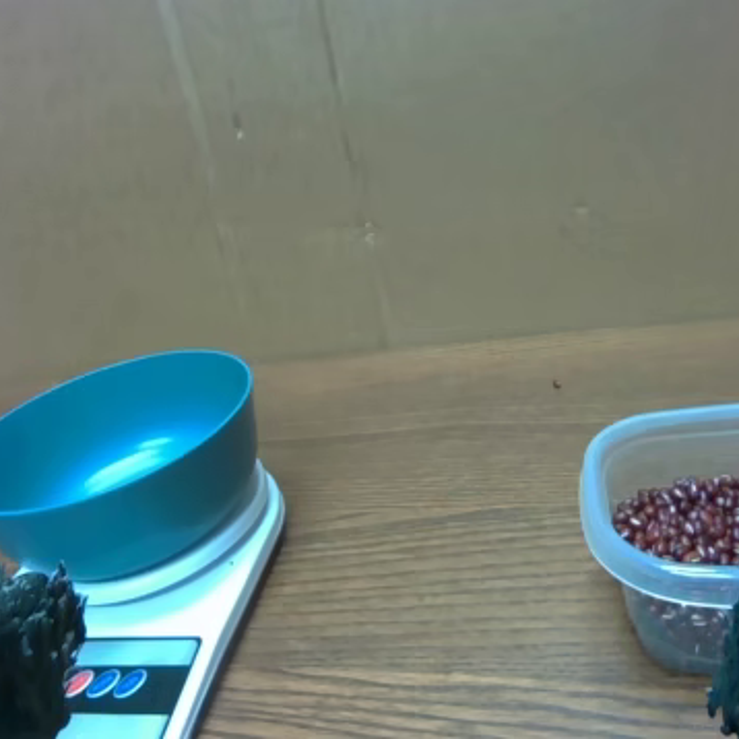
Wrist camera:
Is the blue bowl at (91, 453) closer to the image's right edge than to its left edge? no
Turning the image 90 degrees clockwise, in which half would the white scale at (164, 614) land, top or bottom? top
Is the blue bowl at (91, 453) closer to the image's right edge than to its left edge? no
